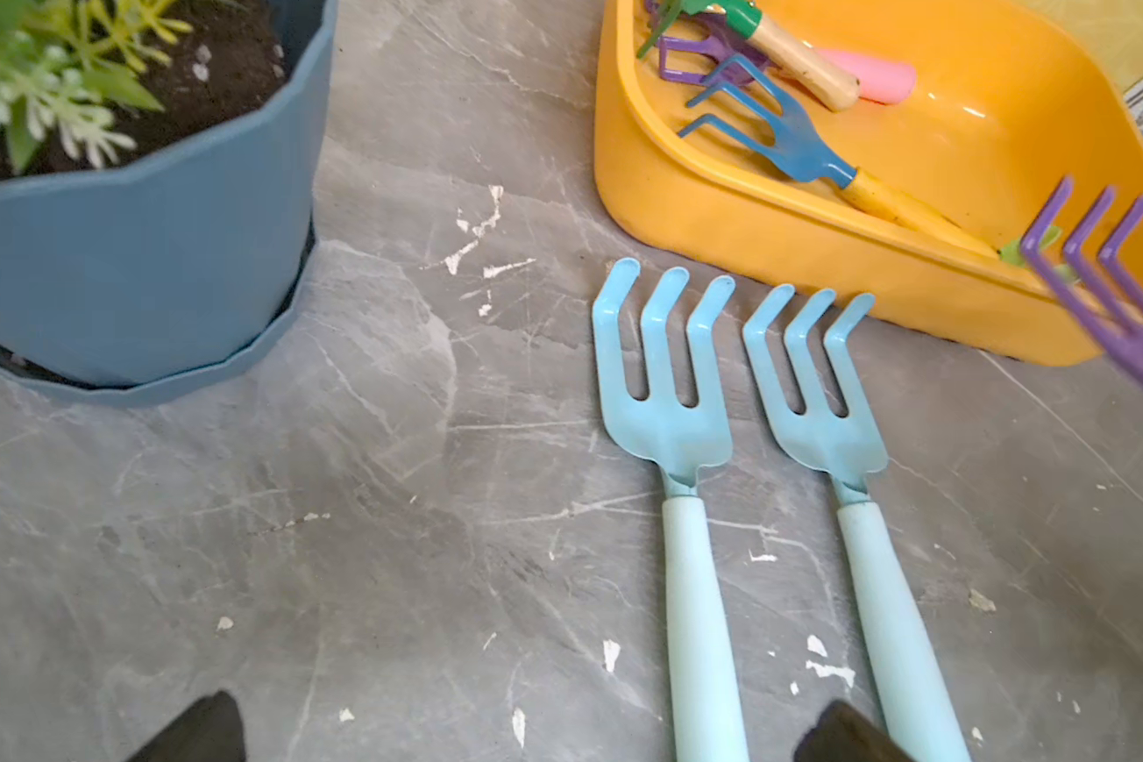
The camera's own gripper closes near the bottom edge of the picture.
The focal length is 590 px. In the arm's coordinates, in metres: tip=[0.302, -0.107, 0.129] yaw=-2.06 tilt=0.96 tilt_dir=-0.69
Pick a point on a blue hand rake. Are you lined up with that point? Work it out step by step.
Blue hand rake: pixel (677, 435)
Going straight down, the gripper lands at: (413, 723)
Error right in the image ~ 0.112 m
Error up in the image ~ 0.108 m
Image right, in the arm's axes = (cos(yaw), sin(yaw)) = (cos(-2.06), sin(-2.06)) = (-0.470, -0.883)
Image up, in the arm's axes = (-sin(yaw), cos(yaw)) = (0.883, -0.470)
Move = error right * image right + error up * image up = 0.112 * (-0.470, -0.883) + 0.108 * (0.883, -0.470) = (0.043, -0.150) m
Target = tip + move = (0.302, -0.107) + (0.043, -0.150) = (0.345, -0.257) m
Length of the move = sqrt(0.043**2 + (-0.150)**2) = 0.156 m
Lined up (within 0.02 m)? 0.156 >= 0.02, so no
